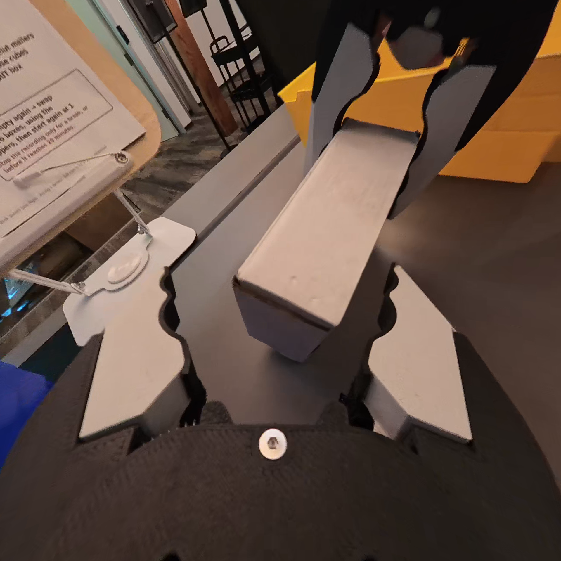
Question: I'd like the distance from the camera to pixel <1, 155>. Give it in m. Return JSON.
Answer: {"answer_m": 0.219}

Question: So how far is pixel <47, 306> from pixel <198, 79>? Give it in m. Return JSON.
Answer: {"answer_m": 2.531}

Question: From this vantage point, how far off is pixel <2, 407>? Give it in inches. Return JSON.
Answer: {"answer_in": 6.5}

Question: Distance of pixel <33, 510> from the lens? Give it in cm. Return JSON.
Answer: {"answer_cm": 4.5}

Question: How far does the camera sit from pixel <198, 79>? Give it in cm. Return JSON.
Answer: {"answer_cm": 233.6}

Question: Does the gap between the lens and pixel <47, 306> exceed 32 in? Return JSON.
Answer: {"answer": true}

